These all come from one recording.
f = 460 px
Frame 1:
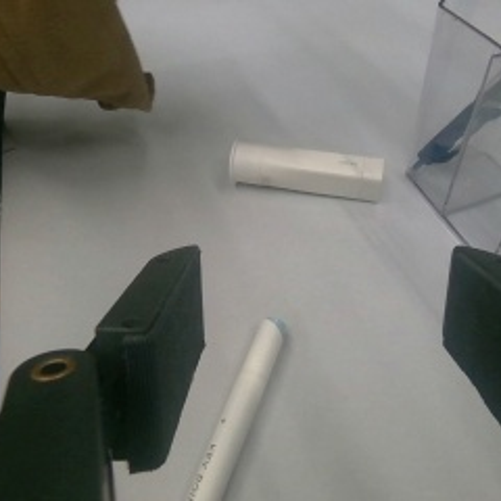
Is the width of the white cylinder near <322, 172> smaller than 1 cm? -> no
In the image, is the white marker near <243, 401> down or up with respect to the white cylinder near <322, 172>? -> down
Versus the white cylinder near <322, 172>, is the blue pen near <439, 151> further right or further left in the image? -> right
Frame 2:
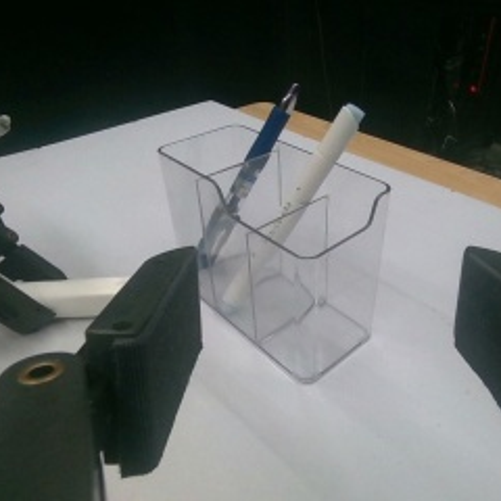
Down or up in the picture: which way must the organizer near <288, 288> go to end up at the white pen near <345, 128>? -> up
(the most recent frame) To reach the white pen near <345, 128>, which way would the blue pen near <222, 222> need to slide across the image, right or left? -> right
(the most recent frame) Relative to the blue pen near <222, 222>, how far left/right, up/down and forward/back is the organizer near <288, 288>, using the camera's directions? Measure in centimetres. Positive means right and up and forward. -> 3.5, -3.3, -2.1
